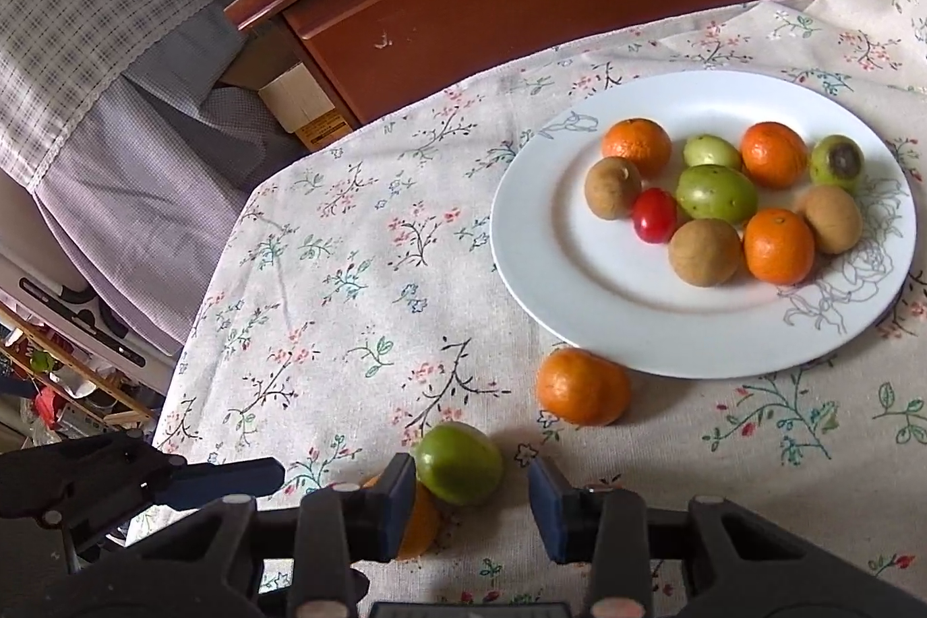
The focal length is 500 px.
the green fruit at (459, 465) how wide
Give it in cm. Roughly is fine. 3
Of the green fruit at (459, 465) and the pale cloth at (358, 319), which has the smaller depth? green fruit
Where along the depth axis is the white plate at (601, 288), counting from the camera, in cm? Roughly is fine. 20
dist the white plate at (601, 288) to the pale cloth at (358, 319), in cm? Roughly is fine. 14
